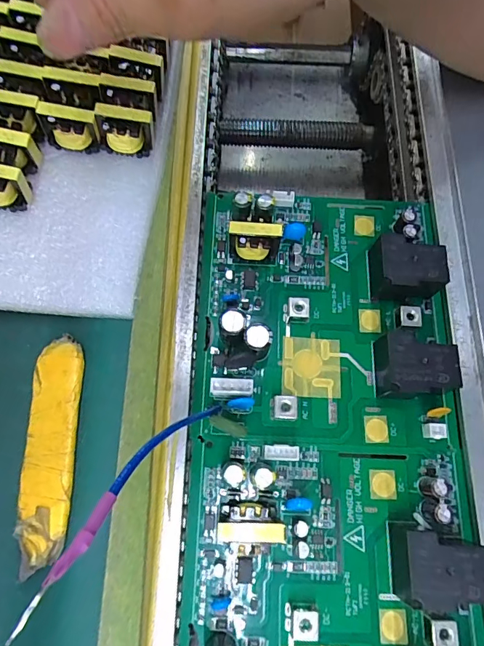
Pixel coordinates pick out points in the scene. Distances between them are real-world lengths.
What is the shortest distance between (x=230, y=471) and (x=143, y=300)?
0.281ft

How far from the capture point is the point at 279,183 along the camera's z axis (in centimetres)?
36.6

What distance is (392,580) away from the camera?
179mm

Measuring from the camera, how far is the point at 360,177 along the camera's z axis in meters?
0.36

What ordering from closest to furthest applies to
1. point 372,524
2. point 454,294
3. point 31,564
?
point 31,564 < point 372,524 < point 454,294

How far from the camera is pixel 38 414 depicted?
0.594 feet

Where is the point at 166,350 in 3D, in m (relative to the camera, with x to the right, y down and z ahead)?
(-0.034, 0.012, 0.192)

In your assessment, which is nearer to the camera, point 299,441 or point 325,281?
point 299,441

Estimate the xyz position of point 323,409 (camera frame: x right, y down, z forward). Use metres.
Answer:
(0.038, 0.040, 0.199)

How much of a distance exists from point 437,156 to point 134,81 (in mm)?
164

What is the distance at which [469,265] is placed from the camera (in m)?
0.21

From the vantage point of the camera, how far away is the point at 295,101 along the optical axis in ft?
1.27

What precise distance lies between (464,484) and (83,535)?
166 millimetres

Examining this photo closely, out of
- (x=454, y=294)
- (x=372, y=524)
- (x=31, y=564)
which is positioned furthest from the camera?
(x=454, y=294)

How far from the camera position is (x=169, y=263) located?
0.21m

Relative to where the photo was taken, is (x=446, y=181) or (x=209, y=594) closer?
(x=209, y=594)

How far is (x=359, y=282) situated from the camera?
21.9cm

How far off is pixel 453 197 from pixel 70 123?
0.640 feet

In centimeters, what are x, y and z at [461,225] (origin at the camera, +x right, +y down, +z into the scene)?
(11.3, -5.0, 22.0)

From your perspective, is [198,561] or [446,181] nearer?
[198,561]

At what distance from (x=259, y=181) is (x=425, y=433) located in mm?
249

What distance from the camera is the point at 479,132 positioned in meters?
0.24

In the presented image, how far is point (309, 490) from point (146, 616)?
80mm
